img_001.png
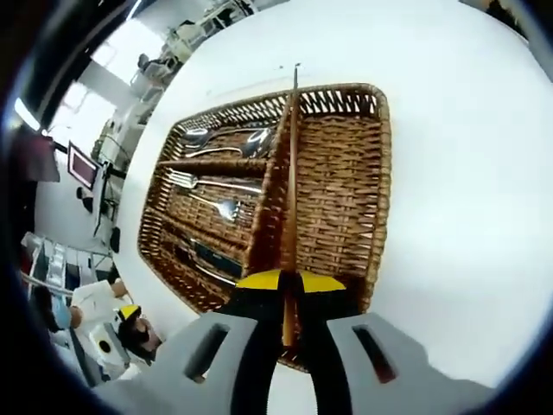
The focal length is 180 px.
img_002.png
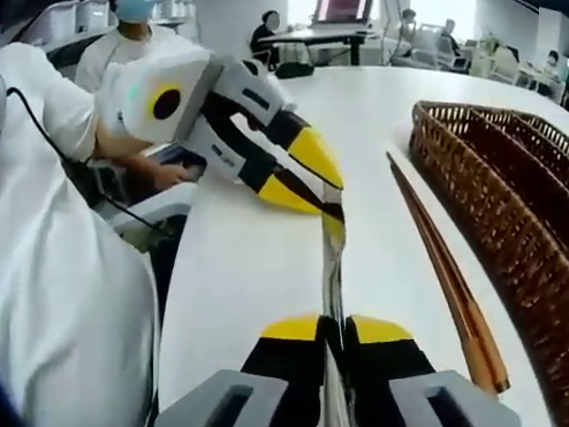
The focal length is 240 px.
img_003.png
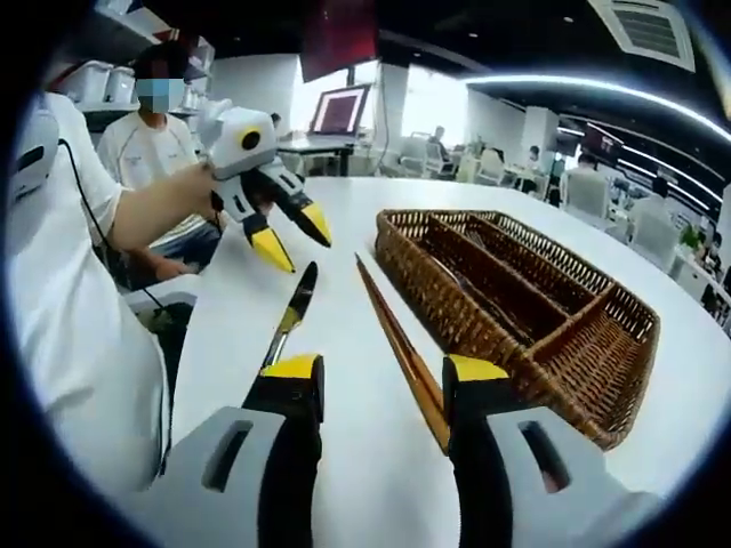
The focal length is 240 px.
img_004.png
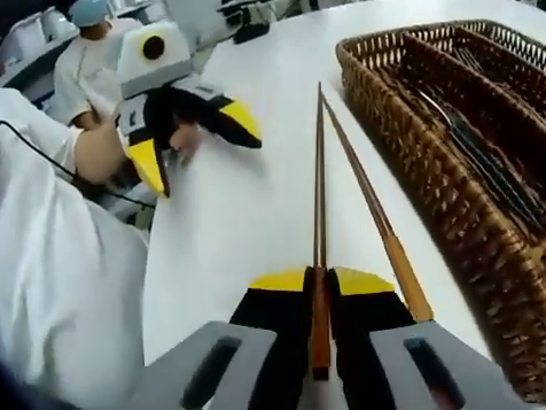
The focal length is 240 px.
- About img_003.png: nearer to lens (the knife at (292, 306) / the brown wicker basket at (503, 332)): the brown wicker basket
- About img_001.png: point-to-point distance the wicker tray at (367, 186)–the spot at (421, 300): 4.7 in
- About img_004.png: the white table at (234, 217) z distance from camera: 6.5 in
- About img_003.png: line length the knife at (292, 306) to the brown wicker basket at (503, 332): 7.0 in
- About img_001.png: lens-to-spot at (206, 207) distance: 9.1 in
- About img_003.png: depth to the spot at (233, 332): 6.8 in
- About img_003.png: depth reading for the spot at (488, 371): 3.4 in
